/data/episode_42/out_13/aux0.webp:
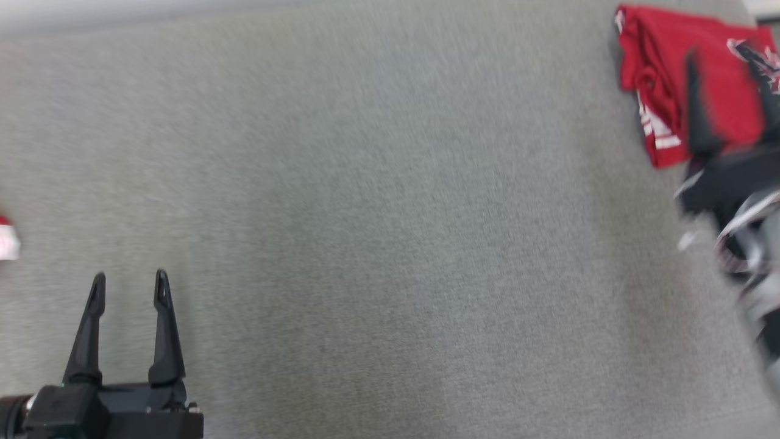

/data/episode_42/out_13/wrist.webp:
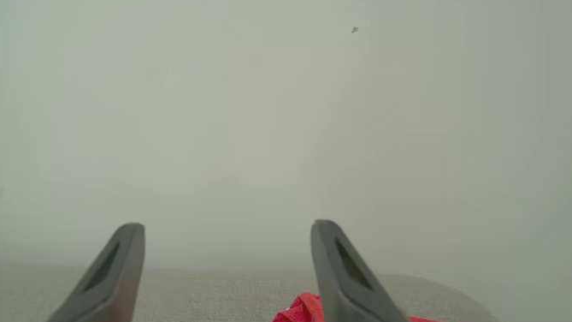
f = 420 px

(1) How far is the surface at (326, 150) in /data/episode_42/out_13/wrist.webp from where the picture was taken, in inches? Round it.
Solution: 19 inches
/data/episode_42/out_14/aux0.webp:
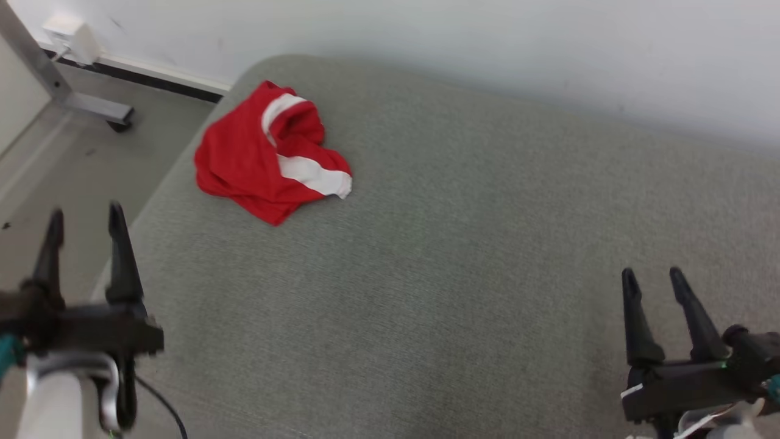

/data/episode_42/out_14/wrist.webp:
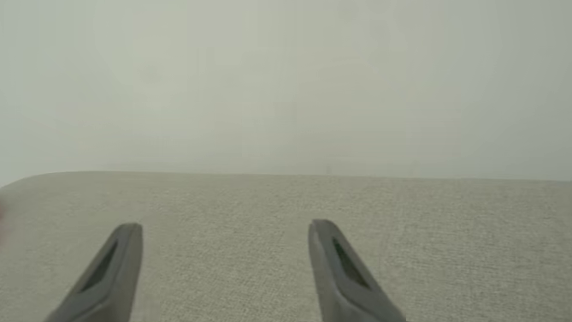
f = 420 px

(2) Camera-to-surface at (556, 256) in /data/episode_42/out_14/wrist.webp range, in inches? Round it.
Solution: 9 inches
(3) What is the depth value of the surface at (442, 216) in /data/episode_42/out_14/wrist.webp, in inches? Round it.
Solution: 12 inches
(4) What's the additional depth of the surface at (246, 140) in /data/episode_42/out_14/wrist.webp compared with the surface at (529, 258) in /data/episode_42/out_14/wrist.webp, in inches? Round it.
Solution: 14 inches
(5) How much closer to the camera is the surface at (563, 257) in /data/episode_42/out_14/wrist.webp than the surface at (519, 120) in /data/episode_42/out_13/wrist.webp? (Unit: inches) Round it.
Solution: 10 inches
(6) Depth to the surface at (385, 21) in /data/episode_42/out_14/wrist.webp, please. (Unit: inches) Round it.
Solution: 19 inches
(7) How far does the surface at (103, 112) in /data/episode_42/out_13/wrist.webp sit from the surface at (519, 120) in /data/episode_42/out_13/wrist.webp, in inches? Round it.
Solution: 18 inches
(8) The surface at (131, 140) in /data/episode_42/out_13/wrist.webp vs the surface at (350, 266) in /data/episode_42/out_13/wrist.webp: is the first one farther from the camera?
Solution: yes
